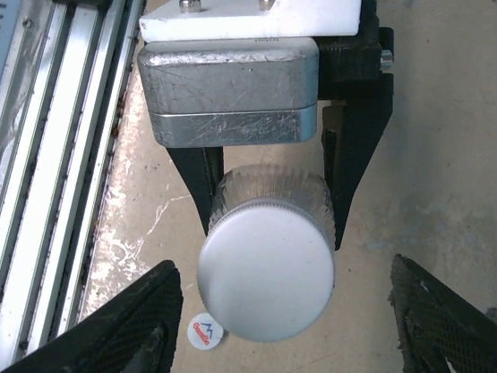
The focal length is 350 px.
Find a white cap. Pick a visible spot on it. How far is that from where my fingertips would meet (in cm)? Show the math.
Where the fingertips would meet: at (285, 277), depth ≈ 9.6 cm
White cap: at (265, 272), depth ≈ 9.6 cm
Ahead = object depth - fingertip depth = 9.6 - 9.6 = 0.0 cm
Right of the fingertips ≈ -0.6 cm
Down from the fingertips ≈ -0.1 cm
Straight-line distance = √(ahead² + right² + down²) = √(0.0² + (-0.6)² + (-0.1)²) = 0.6 cm
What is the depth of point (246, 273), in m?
0.096
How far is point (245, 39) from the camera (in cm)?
8.1
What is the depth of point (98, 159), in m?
0.329
